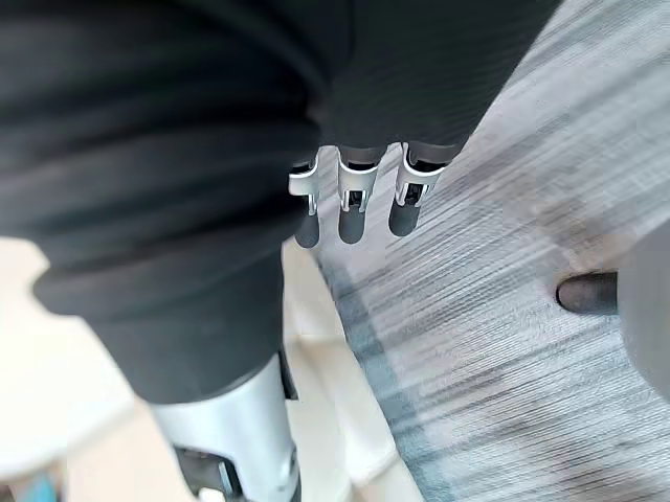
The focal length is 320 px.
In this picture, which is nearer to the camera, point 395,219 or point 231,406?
point 231,406

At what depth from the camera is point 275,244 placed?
0.062m

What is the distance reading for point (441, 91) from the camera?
7.1cm

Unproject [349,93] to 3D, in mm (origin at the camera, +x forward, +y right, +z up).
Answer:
(67, 5, 36)

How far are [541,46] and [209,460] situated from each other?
740 mm

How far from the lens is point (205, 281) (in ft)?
0.179

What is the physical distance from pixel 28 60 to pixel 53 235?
22mm

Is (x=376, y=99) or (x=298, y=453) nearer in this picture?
(x=376, y=99)

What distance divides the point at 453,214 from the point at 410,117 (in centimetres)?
55.8

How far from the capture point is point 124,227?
1.85 inches

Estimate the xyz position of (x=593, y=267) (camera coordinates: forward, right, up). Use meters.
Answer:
(0.488, 0.414, -0.004)

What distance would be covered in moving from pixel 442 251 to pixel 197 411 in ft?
1.926

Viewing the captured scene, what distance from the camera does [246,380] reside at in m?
0.067

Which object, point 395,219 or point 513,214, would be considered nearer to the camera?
point 395,219

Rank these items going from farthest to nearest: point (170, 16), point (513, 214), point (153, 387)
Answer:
point (513, 214), point (153, 387), point (170, 16)

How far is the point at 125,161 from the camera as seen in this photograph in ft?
0.140

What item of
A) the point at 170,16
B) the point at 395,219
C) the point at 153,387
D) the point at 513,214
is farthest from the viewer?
the point at 513,214

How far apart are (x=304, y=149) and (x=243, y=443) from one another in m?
0.065

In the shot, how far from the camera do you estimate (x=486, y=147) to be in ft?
1.857

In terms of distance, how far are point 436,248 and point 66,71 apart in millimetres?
613

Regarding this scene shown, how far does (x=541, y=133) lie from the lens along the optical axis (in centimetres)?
52.6

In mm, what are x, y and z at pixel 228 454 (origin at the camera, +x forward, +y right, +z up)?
(71, -22, -42)

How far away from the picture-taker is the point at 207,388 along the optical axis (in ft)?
0.209
